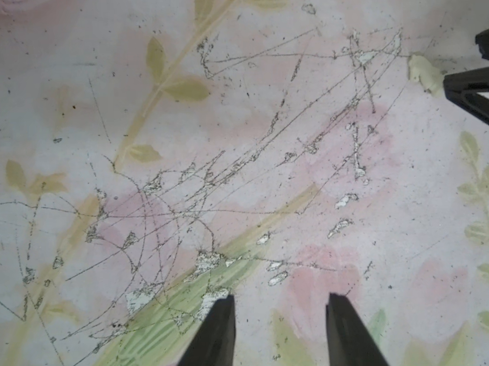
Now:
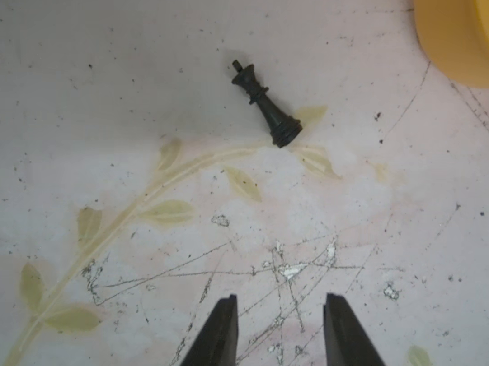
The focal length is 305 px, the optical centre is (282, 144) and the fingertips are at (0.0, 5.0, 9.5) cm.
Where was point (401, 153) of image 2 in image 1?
out of view
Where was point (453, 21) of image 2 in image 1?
out of view
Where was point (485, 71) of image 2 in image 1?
out of view
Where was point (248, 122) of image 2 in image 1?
out of view
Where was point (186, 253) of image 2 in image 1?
[281, 36]
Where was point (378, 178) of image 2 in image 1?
out of view
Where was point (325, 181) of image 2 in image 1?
out of view
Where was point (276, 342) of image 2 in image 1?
[352, 120]
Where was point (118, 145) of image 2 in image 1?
out of view
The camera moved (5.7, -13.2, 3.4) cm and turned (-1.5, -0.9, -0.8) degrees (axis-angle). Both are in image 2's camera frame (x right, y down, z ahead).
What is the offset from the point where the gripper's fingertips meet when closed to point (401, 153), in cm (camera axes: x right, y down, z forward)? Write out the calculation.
Same point in image 1: out of view, so can't triangulate
Depth ≈ 17.6 cm
Right of the camera = (x − centre x) × depth ÷ focal length = (401 − 282) × 17.6 ÷ 305 = 6.9 cm
Down from the camera = (y − centre y) × depth ÷ focal length = (153 − 144) × 17.6 ÷ 305 = 0.5 cm
Offset = (right, down, depth) − fingertips = (6.9, 0.5, 17.6) − (0.0, 5.0, 9.5) = (6.9, -4.5, 8.1) cm
Between the fingers? no
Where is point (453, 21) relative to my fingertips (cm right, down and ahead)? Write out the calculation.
Same point in image 1: out of view, so can't triangulate
Depth ≈ 12.7 cm
Right of the camera ≈ 7.2 cm
Down from the camera ≈ -4.8 cm
Offset = (right, down, depth) − fingertips = (7.2, -4.8, 12.7) − (0.0, 5.0, 9.5) = (7.2, -9.8, 3.2) cm
Between the fingers? no
